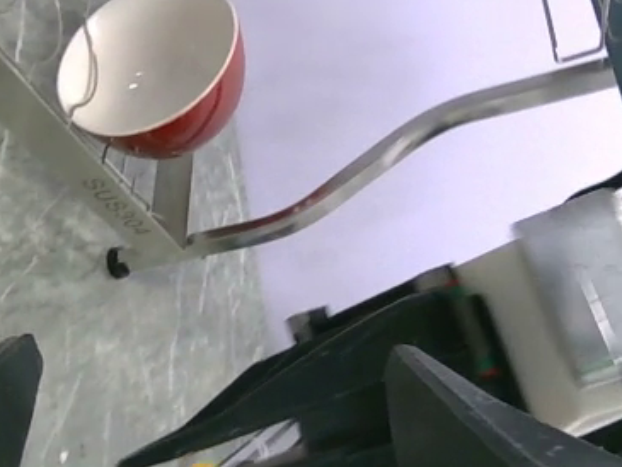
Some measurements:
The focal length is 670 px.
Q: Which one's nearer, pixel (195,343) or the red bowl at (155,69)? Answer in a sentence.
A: Between pixel (195,343) and the red bowl at (155,69), the one more in the foreground is the red bowl at (155,69).
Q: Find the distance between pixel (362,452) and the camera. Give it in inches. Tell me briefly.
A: The camera is separated from pixel (362,452) by 8.1 in.
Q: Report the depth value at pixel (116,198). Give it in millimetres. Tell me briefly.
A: The camera is separated from pixel (116,198) by 377 mm.
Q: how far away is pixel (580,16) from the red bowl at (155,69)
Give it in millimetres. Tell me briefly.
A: The red bowl at (155,69) and pixel (580,16) are 532 mm apart.
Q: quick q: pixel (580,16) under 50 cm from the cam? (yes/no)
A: No
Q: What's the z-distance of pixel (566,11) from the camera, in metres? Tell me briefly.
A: The distance from the camera to pixel (566,11) is 0.769 m.
